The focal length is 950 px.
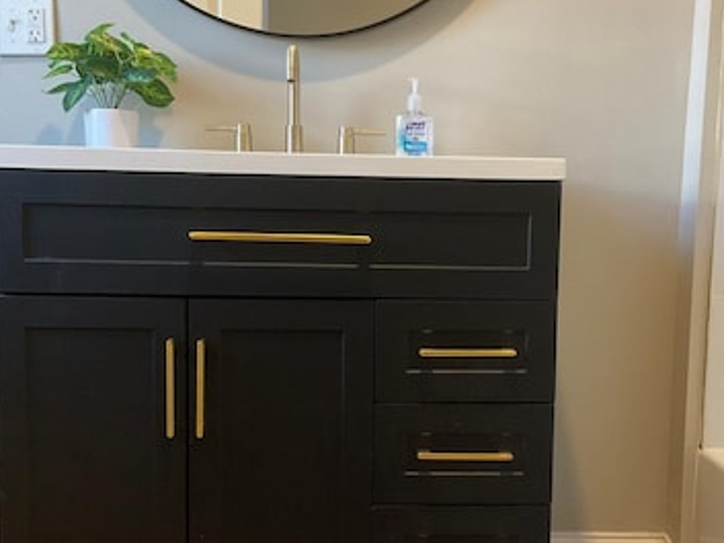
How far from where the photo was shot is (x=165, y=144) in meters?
1.90

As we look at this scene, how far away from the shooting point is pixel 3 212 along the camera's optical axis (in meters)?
1.44

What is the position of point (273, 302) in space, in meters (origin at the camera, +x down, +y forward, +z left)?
(0.05, 1.46, 0.13)

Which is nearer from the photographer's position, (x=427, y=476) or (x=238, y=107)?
(x=427, y=476)

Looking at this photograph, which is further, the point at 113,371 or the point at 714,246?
the point at 714,246

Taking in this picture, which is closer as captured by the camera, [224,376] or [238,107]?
[224,376]

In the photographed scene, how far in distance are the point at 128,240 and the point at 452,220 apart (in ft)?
1.61

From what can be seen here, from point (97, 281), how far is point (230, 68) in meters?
0.61

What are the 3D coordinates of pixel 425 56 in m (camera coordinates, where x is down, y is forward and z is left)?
(-0.42, 1.87, -0.13)

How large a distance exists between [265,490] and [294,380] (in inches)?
7.1

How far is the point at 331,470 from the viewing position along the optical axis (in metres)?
1.47

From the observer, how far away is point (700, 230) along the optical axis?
1761 mm

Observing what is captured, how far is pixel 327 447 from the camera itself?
1.47m

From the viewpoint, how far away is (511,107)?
1.87 m

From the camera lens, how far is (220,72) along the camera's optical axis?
188 centimetres

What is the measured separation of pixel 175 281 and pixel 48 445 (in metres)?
0.32

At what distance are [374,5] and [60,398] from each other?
0.94m

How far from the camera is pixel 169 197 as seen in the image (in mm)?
1451

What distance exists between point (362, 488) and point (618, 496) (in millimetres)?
690

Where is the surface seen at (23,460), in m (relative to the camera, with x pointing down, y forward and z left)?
(0.29, 1.46, 0.51)

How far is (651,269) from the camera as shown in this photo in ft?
6.16
